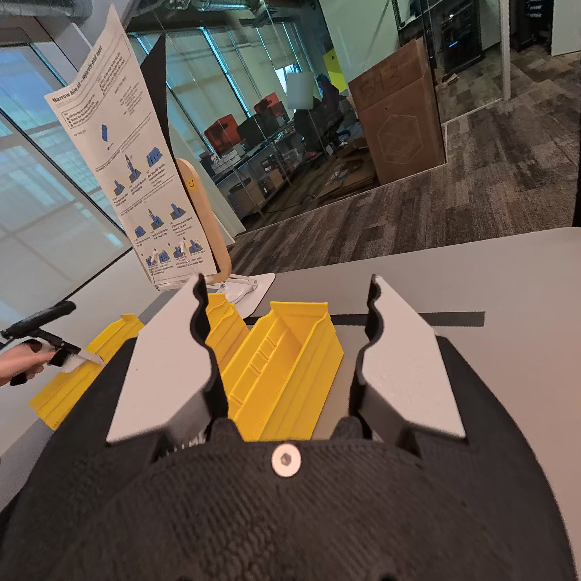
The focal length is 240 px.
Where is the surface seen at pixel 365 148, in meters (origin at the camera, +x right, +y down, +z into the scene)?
(0.907, -1.732, 2.964)

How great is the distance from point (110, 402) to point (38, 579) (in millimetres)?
32

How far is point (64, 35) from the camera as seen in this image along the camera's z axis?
2.493 metres

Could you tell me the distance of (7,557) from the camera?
4.2cm

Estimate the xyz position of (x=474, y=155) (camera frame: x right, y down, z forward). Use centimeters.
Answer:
(156.0, -114.2, 206.5)

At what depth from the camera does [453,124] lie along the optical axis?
2.824m

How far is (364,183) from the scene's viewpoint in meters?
2.646

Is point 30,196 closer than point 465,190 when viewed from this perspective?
No

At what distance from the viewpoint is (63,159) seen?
103.52 inches

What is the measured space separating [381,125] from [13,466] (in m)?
2.897

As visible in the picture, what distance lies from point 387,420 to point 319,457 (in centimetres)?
2.4

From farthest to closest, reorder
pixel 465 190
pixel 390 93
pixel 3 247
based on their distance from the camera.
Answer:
pixel 3 247
pixel 390 93
pixel 465 190

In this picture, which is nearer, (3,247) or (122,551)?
(122,551)

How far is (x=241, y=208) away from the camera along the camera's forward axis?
3981mm

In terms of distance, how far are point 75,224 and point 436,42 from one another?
20.719 feet

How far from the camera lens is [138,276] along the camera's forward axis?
301.3 centimetres

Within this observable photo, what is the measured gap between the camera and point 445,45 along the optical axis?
4264 mm
